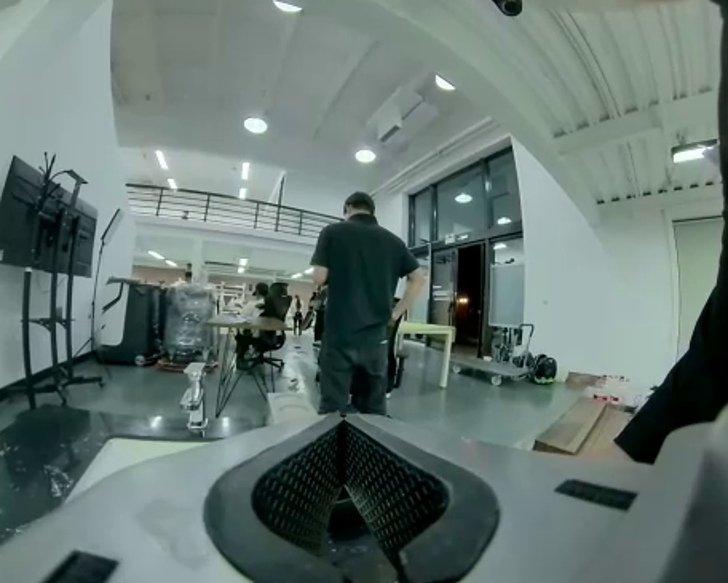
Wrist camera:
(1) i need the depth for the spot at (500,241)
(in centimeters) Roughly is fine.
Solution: 446 cm
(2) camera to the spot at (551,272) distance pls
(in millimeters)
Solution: 3301 mm
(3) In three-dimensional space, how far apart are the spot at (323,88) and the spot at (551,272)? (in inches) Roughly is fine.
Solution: 209 in
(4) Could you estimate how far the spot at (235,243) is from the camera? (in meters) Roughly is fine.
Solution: 4.90 m
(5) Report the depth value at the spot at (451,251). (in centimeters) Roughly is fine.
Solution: 531 cm
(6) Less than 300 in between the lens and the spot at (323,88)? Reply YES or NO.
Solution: YES
